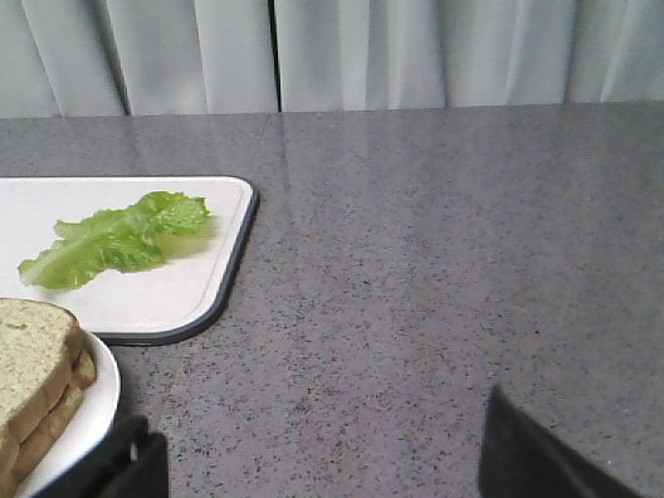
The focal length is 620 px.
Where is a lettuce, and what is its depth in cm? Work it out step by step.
Position in the image: (128, 239)
Endpoints: (19, 270), (209, 212)
Span in the image = √((209 - 19)² + (270 - 212)²) = 199 px
Physical span ≈ 15.1 cm
Depth = focal length × physical span / span in the image = 620 × 15.1 / 199 = 47.0 cm
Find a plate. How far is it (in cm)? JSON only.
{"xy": [92, 420], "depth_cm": 36.0}
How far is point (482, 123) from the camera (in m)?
0.702
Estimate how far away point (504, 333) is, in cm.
41.5
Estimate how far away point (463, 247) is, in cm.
50.2
